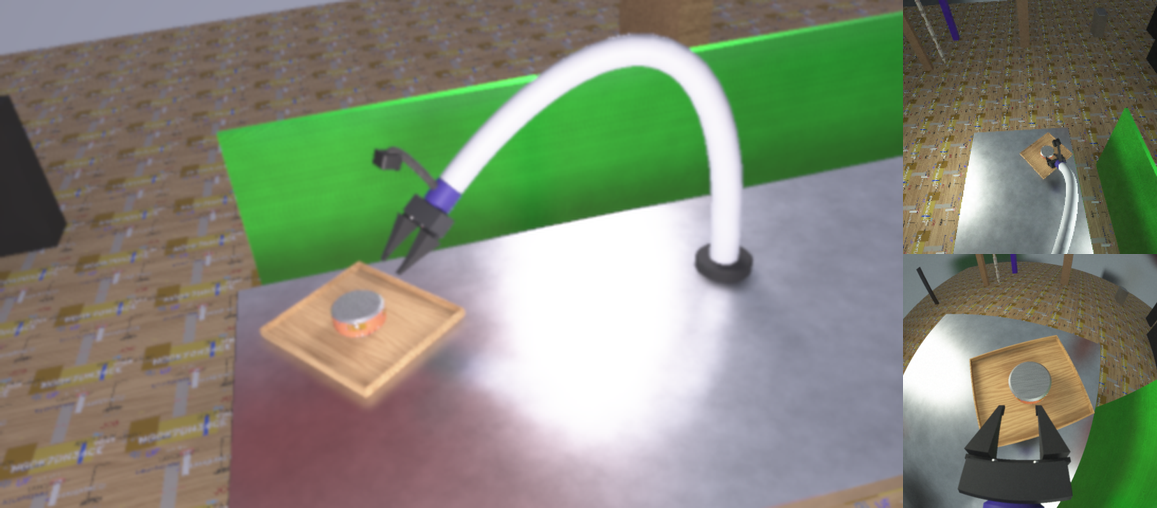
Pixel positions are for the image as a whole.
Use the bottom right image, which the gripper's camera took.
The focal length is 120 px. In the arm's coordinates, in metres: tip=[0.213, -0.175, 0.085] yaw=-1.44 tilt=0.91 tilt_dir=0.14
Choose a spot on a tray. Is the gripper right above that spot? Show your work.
Tray: at (1018, 413)
Going straight down, the gripper lands at: (1023, 413)
Offset right in the image ≈ -0.010 m
Offset up in the image ≈ -0.002 m
Image right, in the arm's axes = (cos(yaw), sin(yaw)) = (cos(-1.44), sin(-1.44)) = (0.130, -0.991)
Image up, in the arm's axes = (-sin(yaw), cos(yaw)) = (0.991, 0.130)
Move = offset right × image right + offset up × image up = -0.010 × (0.130, -0.991) + (-0.002) × (0.991, 0.130) = (-0.003, 0.010) m
Goal = tip + move = (0.213, -0.175) + (-0.003, 0.010) = (0.210, -0.165) m
Distance to move = √((-0.003)² + 0.010²) = 0.010 m
Lined up (within 0.02 m)? 0.010 < 0.02, so yes
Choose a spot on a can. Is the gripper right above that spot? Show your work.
Can: at (1030, 382)
Going straight down, the gripper lands at: (1023, 413)
Offset right in the image ≈ 0.015 m
Offset up in the image ≈ 0.054 m
Image right, in the arm's axes = (cos(yaw), sin(yaw)) = (cos(-1.44), sin(-1.44)) = (0.130, -0.991)
Image up, in the arm's axes = (-sin(yaw), cos(yaw)) = (0.991, 0.130)
Move = offset right × image right + offset up × image up = 0.015 × (0.130, -0.991) + 0.054 × (0.991, 0.130) = (0.055, -0.008) m
Goal = tip + move = (0.213, -0.175) + (0.055, -0.008) = (0.268, -0.183) m
Distance to move = √(0.055² + (-0.008)²) = 0.056 m
Lined up (within 0.02 m)? 0.056 ≥ 0.02, so no
